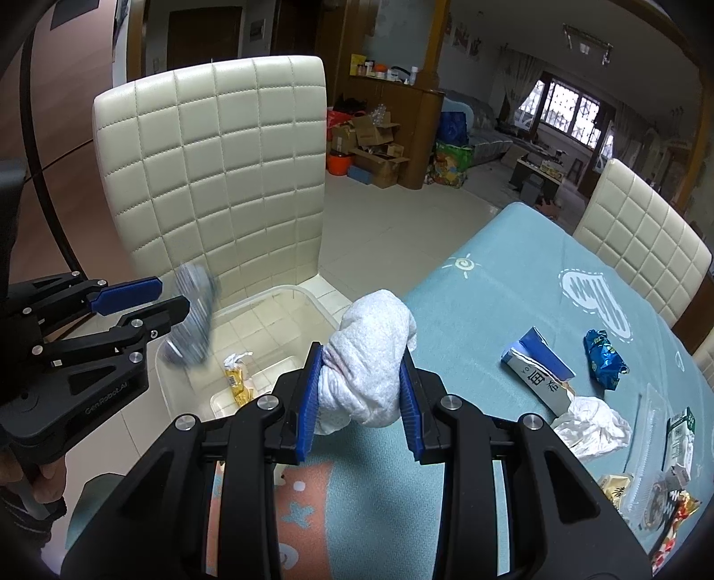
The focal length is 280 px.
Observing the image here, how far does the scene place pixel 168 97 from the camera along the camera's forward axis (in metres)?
0.25

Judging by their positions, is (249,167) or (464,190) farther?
(464,190)

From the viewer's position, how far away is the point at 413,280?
1.42 m

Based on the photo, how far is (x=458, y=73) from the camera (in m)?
3.02

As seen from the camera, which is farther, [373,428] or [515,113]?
[515,113]

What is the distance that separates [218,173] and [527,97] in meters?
5.97

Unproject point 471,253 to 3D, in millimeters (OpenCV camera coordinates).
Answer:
(140, -40, 315)

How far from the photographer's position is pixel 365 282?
1.36 metres

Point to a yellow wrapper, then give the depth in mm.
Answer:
(239, 379), 411 mm

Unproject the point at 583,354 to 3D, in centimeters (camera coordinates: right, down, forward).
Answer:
(24.9, 7.4, 21.8)

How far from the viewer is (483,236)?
35.3cm

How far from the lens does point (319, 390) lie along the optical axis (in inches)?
3.90

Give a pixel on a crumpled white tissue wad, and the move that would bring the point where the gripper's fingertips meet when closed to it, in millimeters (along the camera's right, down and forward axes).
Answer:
[371, 348], offset (4, -14, -30)

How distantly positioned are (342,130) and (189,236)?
1.96 m

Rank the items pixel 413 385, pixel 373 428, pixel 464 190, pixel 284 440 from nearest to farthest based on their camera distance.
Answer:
pixel 284 440 < pixel 413 385 < pixel 373 428 < pixel 464 190

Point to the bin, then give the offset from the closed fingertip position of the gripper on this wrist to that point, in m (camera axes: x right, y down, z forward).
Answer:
(313, 299), offset (-0.067, -0.017, 0.290)

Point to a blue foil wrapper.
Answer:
[603, 362]

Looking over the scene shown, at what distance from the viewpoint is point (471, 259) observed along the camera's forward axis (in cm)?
30.3

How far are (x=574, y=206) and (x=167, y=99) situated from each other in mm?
4567

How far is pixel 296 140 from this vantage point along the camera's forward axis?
420 mm

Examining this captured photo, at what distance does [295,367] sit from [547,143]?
5.98 meters

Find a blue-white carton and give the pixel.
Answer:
(536, 366)
